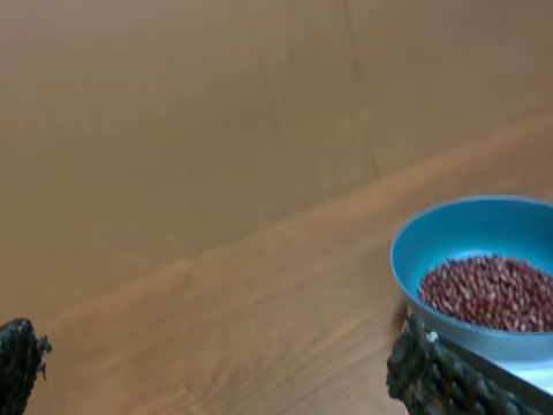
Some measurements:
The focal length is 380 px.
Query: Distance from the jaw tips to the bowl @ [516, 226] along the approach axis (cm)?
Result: 25.1 cm
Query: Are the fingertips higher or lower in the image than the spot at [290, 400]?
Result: higher
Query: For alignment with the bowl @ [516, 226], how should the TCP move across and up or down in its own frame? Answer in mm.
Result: 290 mm to the right, 105 mm down
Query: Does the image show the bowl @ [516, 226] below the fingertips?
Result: no
